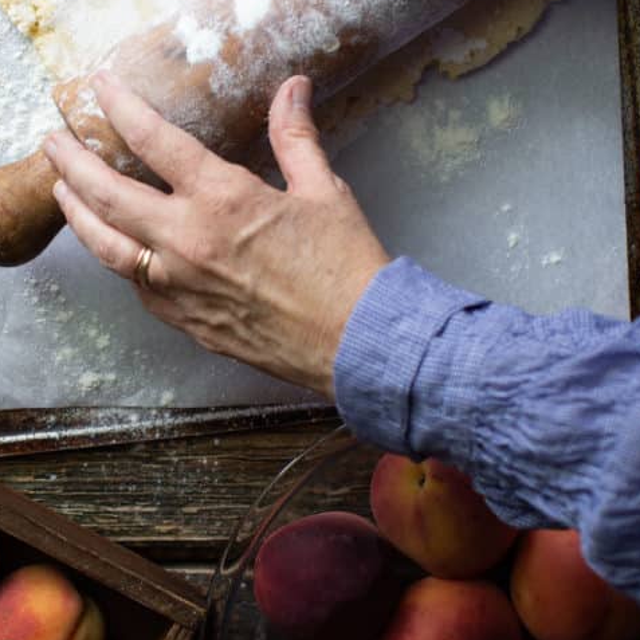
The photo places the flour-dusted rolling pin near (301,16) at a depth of 89.2 cm.
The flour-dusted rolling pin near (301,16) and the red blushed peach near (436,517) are 24.3 cm apart.
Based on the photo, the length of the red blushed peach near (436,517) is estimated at 7.0 cm.
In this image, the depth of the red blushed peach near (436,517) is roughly 86.3 cm.
